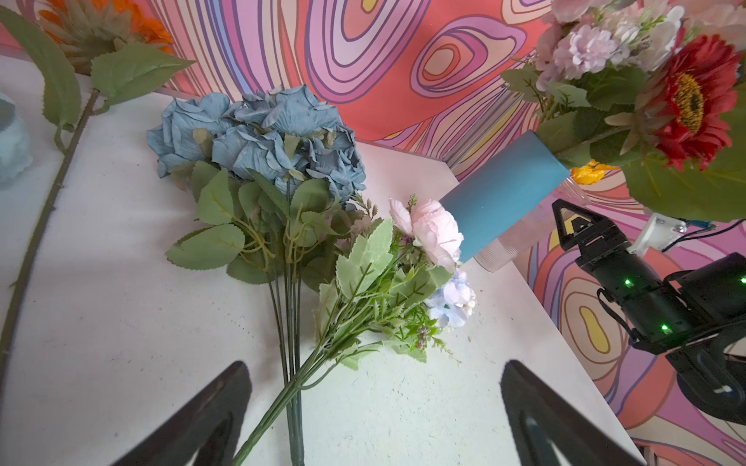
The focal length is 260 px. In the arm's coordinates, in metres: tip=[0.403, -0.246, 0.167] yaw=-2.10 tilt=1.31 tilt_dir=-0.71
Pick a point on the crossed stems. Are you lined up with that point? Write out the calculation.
Crossed stems: pixel (294, 379)
Going straight down, the gripper lands at: (261, 440)
Offset right in the picture ≈ 0.010 m
Offset up in the picture ≈ 0.032 m
Picture right, in the arm's axes = (cos(yaw), sin(yaw)) = (cos(-2.10), sin(-2.10)) = (-0.505, -0.863)
Picture up, in the arm's axes = (-sin(yaw), cos(yaw)) = (0.863, -0.505)
Move = offset right × picture right + offset up × picture up = 0.010 × (-0.505, -0.863) + 0.032 × (0.863, -0.505) = (0.023, -0.025) m
New position = tip + move = (0.403, -0.246) + (0.023, -0.025) = (0.426, -0.271) m
Length of the move = √(0.023² + (-0.025)²) = 0.034 m
Lined up (within 0.02 m)? 0.034 ≥ 0.02, so no
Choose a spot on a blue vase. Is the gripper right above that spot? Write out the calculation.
Blue vase: pixel (504, 194)
Going straight down, the gripper lands at: (261, 440)
Offset right in the picture ≈ 0.189 m
Offset up in the picture ≈ 0.226 m
Picture right, in the arm's axes = (cos(yaw), sin(yaw)) = (cos(-2.10), sin(-2.10)) = (-0.505, -0.863)
Picture up, in the arm's axes = (-sin(yaw), cos(yaw)) = (0.863, -0.505)
Move = offset right × picture right + offset up × picture up = 0.189 × (-0.505, -0.863) + 0.226 × (0.863, -0.505) = (0.100, -0.277) m
New position = tip + move = (0.403, -0.246) + (0.100, -0.277) = (0.503, -0.523) m
Length of the move = √(0.100² + (-0.277)²) = 0.294 m
Lined up (within 0.02 m)? 0.294 ≥ 0.02, so no
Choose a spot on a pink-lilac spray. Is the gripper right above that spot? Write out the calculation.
Pink-lilac spray: pixel (428, 230)
Going straight down, the gripper lands at: (261, 440)
Offset right in the picture ≈ 0.056 m
Offset up in the picture ≈ 0.109 m
Picture right, in the arm's axes = (cos(yaw), sin(yaw)) = (cos(-2.10), sin(-2.10)) = (-0.505, -0.863)
Picture up, in the arm's axes = (-sin(yaw), cos(yaw)) = (0.863, -0.505)
Move = offset right × picture right + offset up × picture up = 0.056 × (-0.505, -0.863) + 0.109 × (0.863, -0.505) = (0.066, -0.103) m
New position = tip + move = (0.403, -0.246) + (0.066, -0.103) = (0.469, -0.349) m
Length of the move = √(0.066² + (-0.103)²) = 0.122 m
Lined up (within 0.02 m)? 0.122 ≥ 0.02, so no
